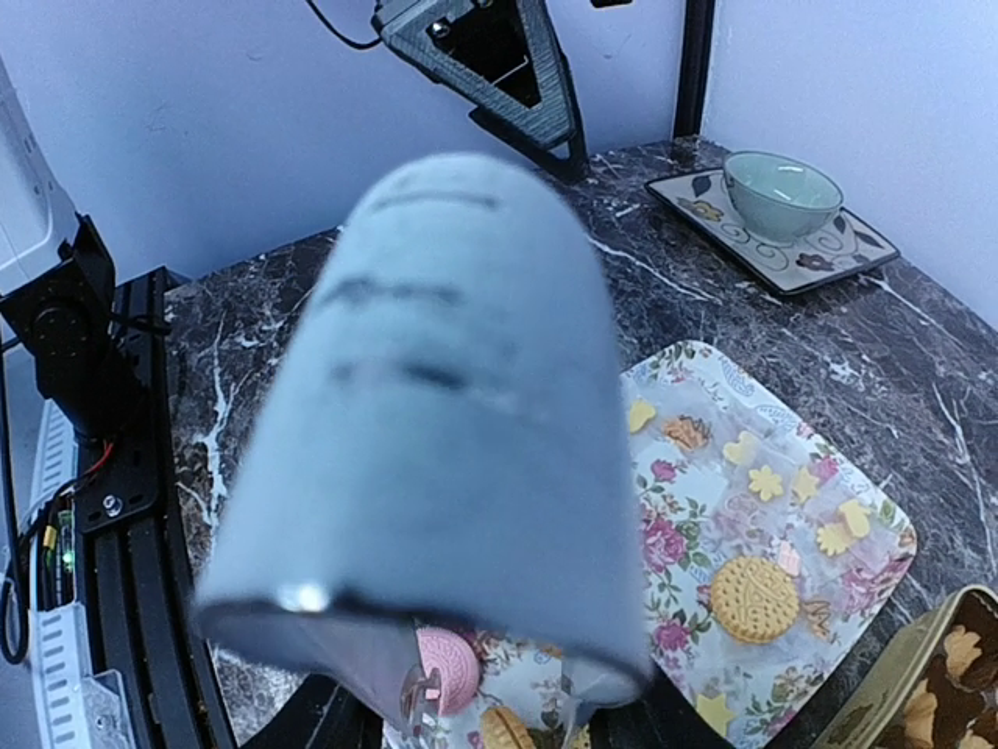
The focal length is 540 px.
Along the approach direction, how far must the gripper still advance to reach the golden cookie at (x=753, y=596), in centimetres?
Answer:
Close to 9.4 cm.
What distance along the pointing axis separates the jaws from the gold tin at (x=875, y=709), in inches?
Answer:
Close to 0.7 in.
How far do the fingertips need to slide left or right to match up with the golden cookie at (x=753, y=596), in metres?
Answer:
My estimate is 0.131 m to the right.
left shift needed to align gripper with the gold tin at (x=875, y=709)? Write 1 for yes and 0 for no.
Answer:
0
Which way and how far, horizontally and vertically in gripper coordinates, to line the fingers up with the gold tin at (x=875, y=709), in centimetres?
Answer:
Shift 17.0 cm to the right and 11.2 cm down.
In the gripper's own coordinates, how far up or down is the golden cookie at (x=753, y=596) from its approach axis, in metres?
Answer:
You'd move 0.106 m down.
